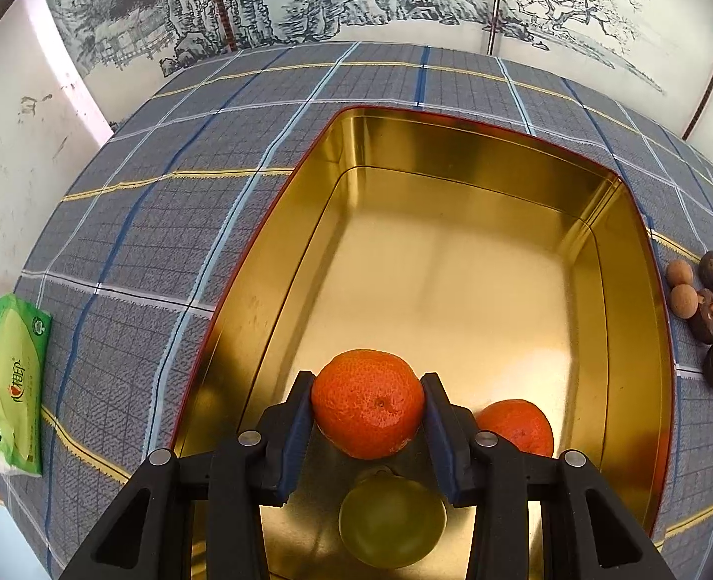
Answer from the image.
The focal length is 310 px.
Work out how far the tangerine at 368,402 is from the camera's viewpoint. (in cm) roughly 9.4 cm
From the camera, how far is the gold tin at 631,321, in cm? roughly 10.8 cm
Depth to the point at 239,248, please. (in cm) roughly 17.3 cm
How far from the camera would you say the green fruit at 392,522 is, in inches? roughly 3.0 in
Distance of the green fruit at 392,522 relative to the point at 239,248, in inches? roughly 6.3 in
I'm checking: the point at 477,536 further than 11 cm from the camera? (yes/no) no
